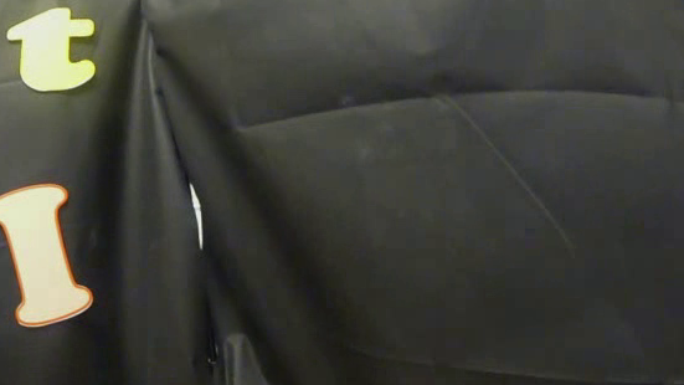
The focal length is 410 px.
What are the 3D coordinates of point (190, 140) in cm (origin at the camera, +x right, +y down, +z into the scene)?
(-28.0, -12.1, 72.4)

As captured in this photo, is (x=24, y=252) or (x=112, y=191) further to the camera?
(x=112, y=191)

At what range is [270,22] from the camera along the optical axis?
2.043 feet

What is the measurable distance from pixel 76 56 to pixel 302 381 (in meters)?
0.909

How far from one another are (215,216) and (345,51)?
0.399 meters

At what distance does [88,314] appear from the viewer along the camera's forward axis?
2.066 feet

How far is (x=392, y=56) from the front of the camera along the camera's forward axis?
1.709 feet

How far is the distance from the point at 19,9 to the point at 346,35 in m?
0.758

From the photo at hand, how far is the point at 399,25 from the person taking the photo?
1.687 ft

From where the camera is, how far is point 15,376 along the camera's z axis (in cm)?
47.3

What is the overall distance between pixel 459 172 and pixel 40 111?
772mm

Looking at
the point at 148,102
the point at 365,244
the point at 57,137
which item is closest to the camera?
the point at 365,244

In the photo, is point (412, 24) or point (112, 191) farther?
point (112, 191)

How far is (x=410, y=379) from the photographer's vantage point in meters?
0.494

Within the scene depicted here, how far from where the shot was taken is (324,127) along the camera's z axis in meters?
0.572

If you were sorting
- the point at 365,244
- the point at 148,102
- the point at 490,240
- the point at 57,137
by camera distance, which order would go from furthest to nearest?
the point at 148,102
the point at 57,137
the point at 365,244
the point at 490,240

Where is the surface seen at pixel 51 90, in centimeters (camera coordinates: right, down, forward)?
(-57.3, -29.3, 66.3)

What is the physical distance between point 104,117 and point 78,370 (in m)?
0.624

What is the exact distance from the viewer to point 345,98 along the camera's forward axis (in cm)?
55.5

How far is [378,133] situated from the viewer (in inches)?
20.97

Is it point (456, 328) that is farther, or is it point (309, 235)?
point (309, 235)

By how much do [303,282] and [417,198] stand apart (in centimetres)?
23.5

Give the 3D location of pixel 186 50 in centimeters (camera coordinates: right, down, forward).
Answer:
(-28.2, -34.6, 73.1)
